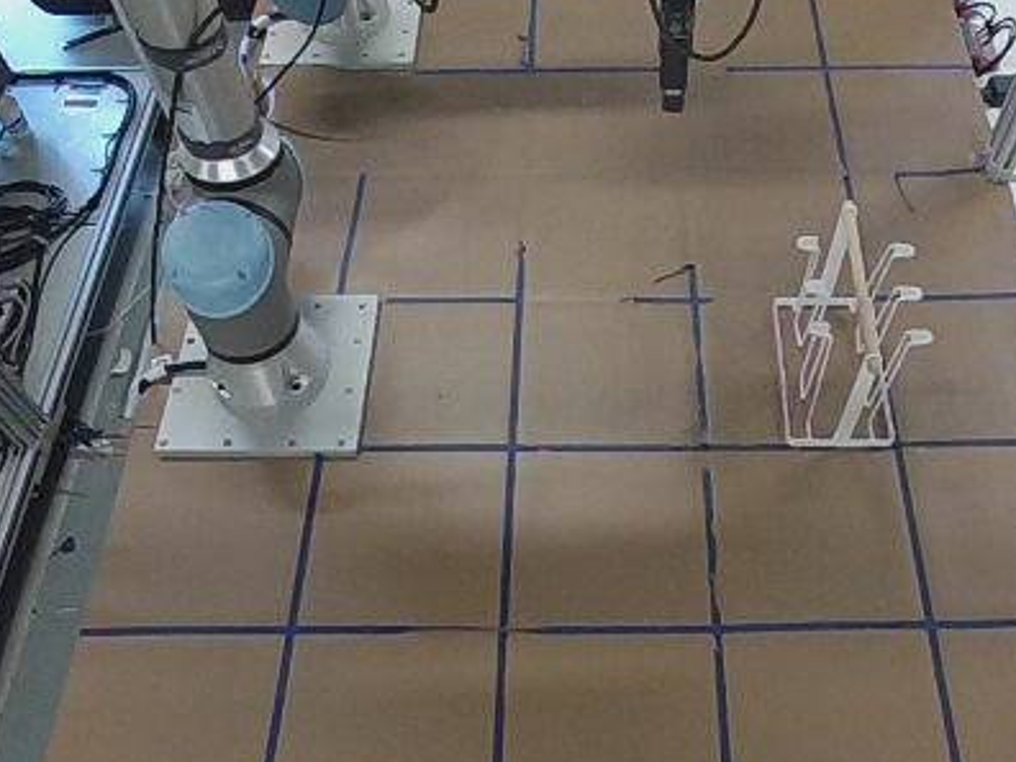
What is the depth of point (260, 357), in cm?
113.0
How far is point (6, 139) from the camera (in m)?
2.42
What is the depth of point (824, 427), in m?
1.19
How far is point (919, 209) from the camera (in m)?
1.38
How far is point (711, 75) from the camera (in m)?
1.53
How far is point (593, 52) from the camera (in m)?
1.56
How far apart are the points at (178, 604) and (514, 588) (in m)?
0.38
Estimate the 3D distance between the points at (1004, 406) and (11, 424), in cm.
186.8
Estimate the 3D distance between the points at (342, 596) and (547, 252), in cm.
57.0
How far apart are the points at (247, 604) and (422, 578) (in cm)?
19.9
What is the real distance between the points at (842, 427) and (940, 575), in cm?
21.6
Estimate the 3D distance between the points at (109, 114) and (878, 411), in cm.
224.9
